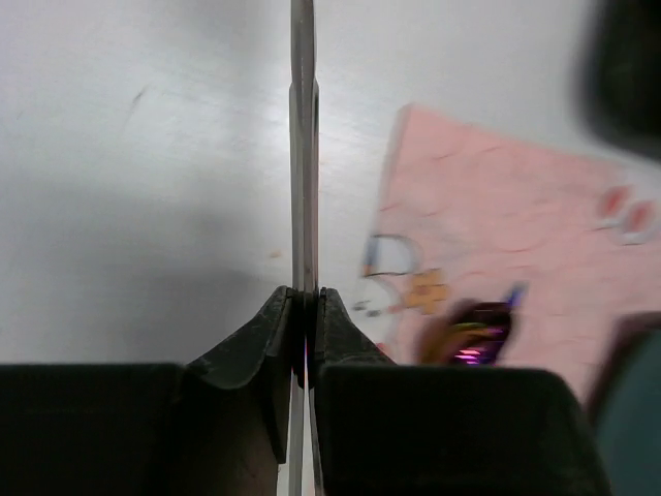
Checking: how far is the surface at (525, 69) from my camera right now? About 7.9 inches
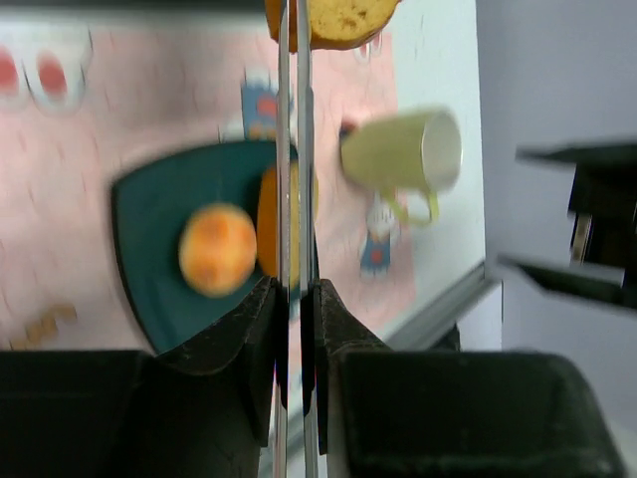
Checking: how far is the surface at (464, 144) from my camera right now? About 25.0 inches
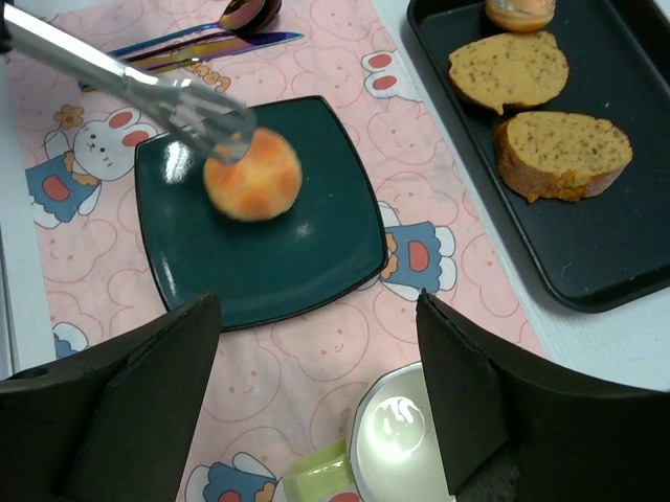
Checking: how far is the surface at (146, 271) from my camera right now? About 13.1 inches
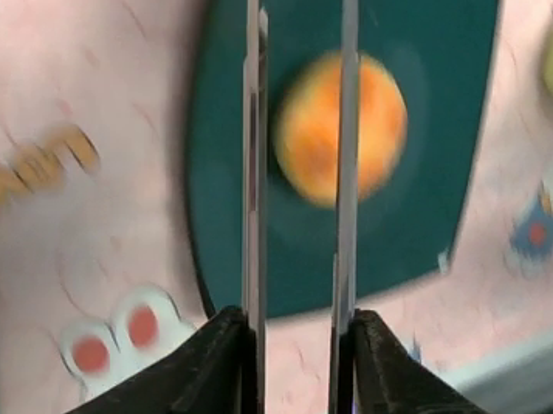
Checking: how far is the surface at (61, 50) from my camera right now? About 9.3 inches
